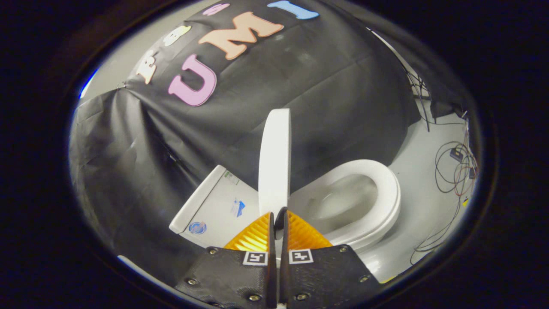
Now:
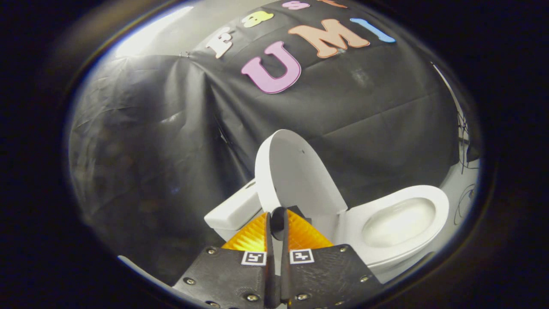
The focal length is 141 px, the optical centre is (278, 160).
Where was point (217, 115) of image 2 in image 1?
[161, 138]
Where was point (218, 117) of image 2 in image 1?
[162, 140]
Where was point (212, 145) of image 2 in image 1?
[164, 167]
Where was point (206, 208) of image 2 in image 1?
hidden
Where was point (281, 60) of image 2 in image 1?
[197, 73]
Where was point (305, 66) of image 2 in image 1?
[219, 71]
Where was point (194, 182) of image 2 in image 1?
[161, 203]
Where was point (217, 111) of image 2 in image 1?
[160, 135]
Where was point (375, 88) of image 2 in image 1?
[291, 72]
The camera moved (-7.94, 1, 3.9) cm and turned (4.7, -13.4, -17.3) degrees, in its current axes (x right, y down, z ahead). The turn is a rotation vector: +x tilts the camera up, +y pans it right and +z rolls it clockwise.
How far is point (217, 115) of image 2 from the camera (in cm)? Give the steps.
Match in image 1: (161, 138)
Lens distortion: too large to triangulate
Depth by eye ≈ 41.4 cm
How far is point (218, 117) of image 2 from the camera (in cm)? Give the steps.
Match in image 1: (162, 140)
Lens distortion: too large to triangulate
Depth by eye ≈ 41.5 cm
